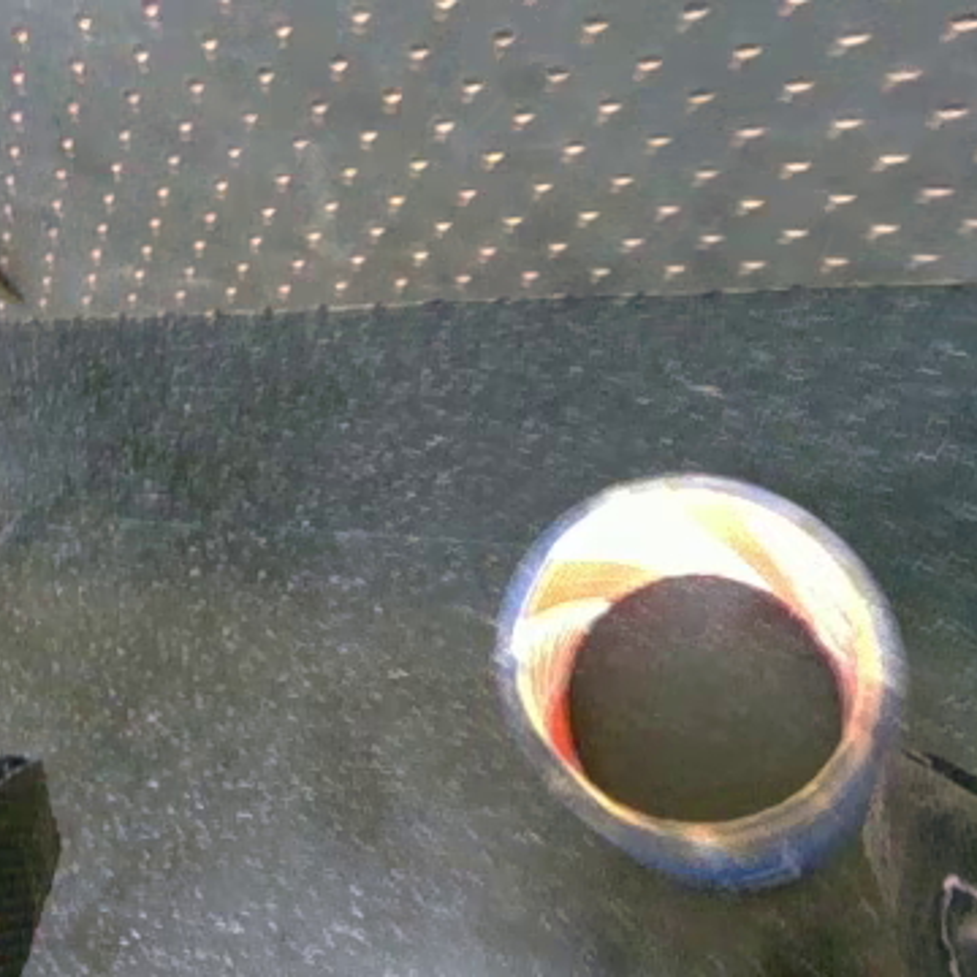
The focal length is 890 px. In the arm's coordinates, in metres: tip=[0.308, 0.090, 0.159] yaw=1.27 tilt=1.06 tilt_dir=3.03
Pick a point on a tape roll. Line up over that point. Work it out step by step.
Tape roll: pixel (701, 831)
Where the gripper would land: (650, 916)
Error right in the picture: about 0.017 m
Error up in the picture: about 0.012 m
Picture right, in the arm's axes = (cos(yaw), sin(yaw)) = (cos(1.27), sin(1.27)) = (0.296, 0.955)
Picture up, in the arm's axes = (-sin(yaw), cos(yaw)) = (-0.955, 0.296)
Move = error right * picture right + error up * picture up = 0.017 * (0.296, 0.955) + 0.012 * (-0.955, 0.296) = (-0.006, 0.020) m
Target = tip + move = (0.308, 0.090) + (-0.006, 0.020) = (0.302, 0.110) m
Distance to move = sqrt((-0.006)^2 + 0.020^2) = 0.021 m
Already lined up (within 0.02 m)? 0.021 >= 0.02, so no
